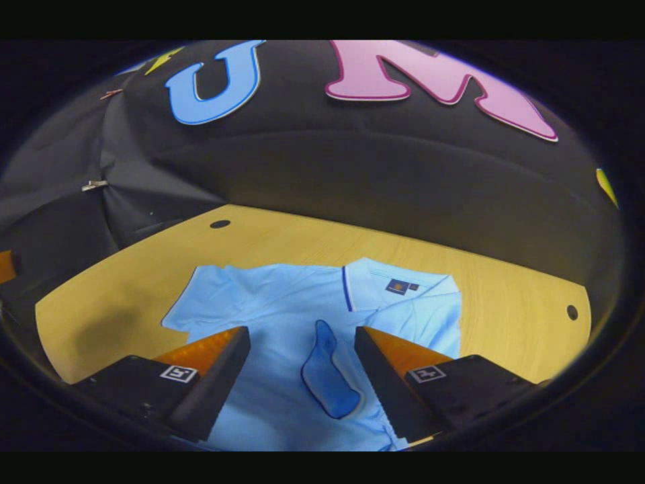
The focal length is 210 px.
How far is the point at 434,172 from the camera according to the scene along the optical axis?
0.276m

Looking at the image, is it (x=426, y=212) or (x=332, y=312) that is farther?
(x=426, y=212)

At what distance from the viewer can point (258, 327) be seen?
20.4cm

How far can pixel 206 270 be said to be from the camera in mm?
296

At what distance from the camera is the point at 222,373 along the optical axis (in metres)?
0.070

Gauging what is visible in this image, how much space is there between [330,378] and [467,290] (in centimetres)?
27.9

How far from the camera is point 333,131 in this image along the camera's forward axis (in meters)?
0.295

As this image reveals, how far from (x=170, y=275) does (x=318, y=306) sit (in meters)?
0.274

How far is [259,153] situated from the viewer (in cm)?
39.8

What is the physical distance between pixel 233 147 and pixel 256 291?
0.388m

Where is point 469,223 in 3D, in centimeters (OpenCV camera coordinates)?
(28.9, -4.9, 30.9)

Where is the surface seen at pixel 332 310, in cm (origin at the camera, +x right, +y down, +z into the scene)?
(1.3, 9.3, 23.4)

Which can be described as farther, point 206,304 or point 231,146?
point 231,146

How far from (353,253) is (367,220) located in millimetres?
116

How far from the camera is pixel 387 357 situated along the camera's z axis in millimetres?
92

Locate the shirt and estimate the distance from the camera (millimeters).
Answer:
(274, 302), 244 millimeters

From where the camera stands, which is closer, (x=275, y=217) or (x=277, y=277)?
(x=277, y=277)

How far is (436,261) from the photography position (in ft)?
1.120
